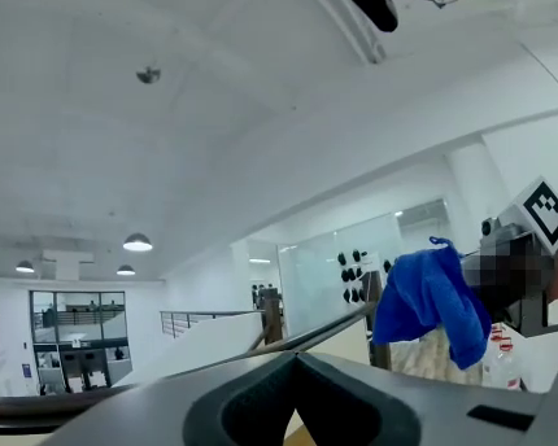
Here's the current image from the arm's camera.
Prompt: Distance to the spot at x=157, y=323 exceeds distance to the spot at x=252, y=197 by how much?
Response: The spot at x=157, y=323 is farther by 7.8ft.

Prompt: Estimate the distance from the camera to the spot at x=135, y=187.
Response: Roughly 10.6ft from the viewpoint.

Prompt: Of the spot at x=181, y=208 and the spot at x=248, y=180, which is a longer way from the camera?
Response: Farther: the spot at x=181, y=208

